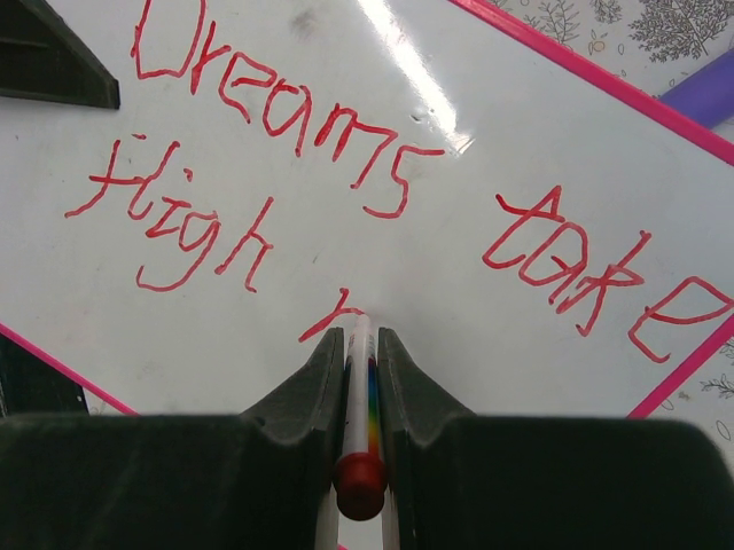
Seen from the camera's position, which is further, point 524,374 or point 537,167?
point 524,374

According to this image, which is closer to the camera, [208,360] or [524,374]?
[524,374]

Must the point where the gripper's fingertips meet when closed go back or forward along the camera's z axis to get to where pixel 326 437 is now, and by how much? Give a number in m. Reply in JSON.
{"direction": "back", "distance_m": 0.077}

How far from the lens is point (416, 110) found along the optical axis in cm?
17.5

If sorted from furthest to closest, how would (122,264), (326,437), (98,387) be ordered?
1. (98,387)
2. (122,264)
3. (326,437)

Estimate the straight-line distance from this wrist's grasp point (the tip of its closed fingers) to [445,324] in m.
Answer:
0.058

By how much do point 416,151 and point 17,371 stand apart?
36.0 cm

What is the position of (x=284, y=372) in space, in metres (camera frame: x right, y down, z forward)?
(-0.041, 0.046, 0.223)

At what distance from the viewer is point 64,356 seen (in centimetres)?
25.2

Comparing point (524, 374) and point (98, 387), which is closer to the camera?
point (524, 374)

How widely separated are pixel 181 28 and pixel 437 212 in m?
0.132

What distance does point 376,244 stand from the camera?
194 mm

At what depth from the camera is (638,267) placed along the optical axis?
17.2 cm

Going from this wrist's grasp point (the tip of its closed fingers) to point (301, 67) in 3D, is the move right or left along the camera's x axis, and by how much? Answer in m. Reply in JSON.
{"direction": "left", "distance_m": 0.025}

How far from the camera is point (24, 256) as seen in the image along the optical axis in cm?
23.6

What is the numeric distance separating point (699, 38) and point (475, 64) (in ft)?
0.750

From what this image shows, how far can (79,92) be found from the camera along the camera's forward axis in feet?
0.658

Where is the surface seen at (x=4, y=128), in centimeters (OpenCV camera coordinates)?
(-17.8, -7.4, 21.8)

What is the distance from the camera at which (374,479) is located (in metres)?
0.080

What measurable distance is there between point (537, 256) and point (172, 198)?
16.4 centimetres

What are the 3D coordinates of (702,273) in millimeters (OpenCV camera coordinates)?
(126, -3, 167)

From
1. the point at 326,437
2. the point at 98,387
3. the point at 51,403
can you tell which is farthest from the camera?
the point at 51,403

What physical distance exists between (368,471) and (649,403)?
156mm

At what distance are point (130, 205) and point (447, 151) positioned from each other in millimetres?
152

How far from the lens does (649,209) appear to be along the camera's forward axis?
0.544ft

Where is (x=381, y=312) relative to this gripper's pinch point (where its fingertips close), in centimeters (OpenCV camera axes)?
(0.8, -0.5, 5.2)

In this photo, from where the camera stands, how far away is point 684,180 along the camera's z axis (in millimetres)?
161
